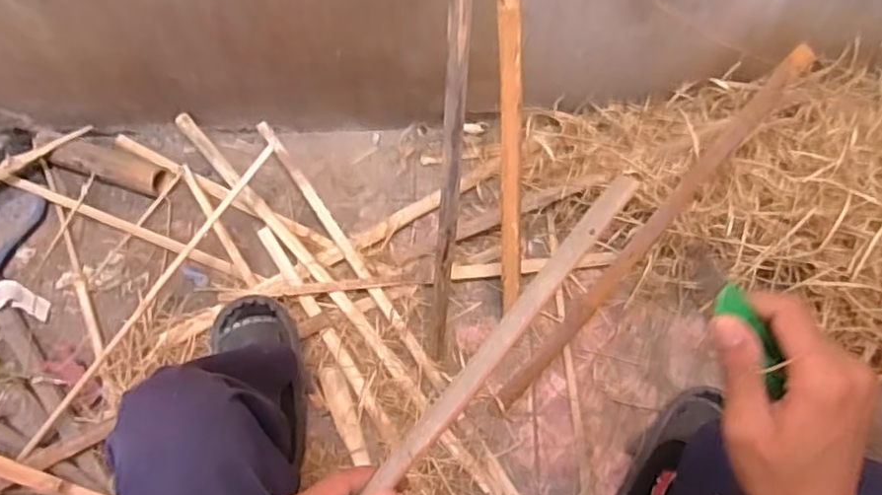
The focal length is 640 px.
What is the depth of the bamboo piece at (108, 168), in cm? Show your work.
Edge pixels: (35, 140), (163, 181)
True size: about 24.4 cm
Size in the image = sqrt((163 - 35)^2 + (181 - 140)^2) = 134 px
Distance = focal length * true size / size in the image = 640 * 24.4 / 134 = 116.5 cm
